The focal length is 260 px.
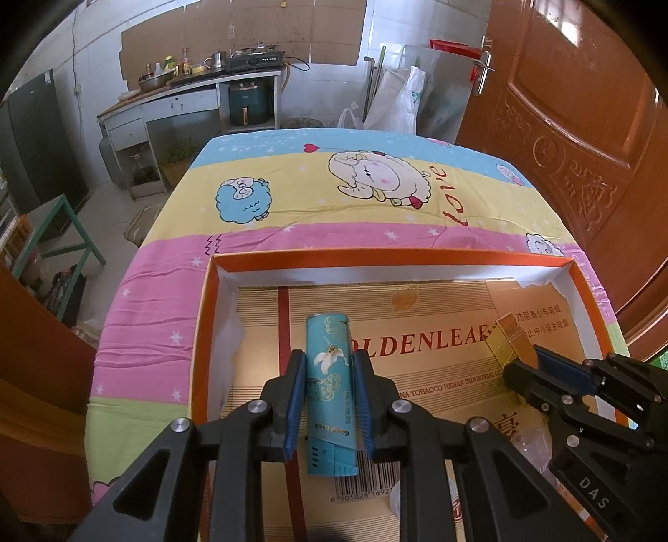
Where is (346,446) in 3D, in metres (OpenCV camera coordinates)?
(0.006, 0.065, 0.094)

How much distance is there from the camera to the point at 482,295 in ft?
0.536

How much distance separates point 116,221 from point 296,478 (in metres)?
1.966

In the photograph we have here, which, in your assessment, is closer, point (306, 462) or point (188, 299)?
point (306, 462)

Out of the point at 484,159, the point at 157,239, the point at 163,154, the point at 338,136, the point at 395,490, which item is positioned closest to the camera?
the point at 395,490

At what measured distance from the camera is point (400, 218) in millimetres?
208

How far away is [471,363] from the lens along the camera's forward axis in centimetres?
13.3

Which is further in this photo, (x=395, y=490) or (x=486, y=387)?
(x=486, y=387)

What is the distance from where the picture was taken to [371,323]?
0.475 ft

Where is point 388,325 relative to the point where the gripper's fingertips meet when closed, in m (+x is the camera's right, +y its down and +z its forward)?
(0.033, -0.015, 0.014)

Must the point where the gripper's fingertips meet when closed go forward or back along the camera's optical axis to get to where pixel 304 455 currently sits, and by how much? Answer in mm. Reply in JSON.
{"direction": "back", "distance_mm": 29}

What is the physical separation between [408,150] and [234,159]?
227 mm

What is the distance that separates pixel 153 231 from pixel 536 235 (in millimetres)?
413

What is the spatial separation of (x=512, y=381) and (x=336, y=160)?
0.865ft

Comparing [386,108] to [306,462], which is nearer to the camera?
[306,462]

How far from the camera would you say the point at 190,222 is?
0.623ft

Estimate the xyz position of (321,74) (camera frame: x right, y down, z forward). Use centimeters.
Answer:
(-7.2, -149.3, 128.8)

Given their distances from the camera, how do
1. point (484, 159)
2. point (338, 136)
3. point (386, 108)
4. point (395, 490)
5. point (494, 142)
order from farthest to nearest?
point (386, 108) > point (494, 142) > point (484, 159) > point (338, 136) > point (395, 490)

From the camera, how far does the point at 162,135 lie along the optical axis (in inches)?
45.79

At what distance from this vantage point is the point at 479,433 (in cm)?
6.0

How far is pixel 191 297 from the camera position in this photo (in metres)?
0.149

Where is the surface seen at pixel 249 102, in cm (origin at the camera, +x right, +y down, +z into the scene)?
(-47.9, -109.7, 113.2)

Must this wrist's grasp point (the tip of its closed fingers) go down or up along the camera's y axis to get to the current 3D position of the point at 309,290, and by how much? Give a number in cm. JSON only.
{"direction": "up", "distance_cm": 3.5}

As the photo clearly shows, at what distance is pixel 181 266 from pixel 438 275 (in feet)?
0.589

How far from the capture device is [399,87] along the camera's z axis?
948mm

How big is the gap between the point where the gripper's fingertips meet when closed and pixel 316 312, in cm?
2.9

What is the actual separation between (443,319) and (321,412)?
9.5 centimetres
